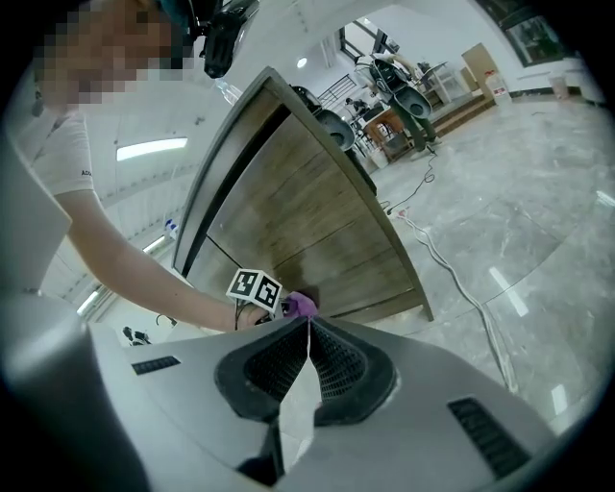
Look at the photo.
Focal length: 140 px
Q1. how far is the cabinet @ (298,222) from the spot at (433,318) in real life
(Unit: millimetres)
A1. 534 mm.

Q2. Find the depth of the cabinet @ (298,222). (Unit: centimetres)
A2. 28.4 cm.

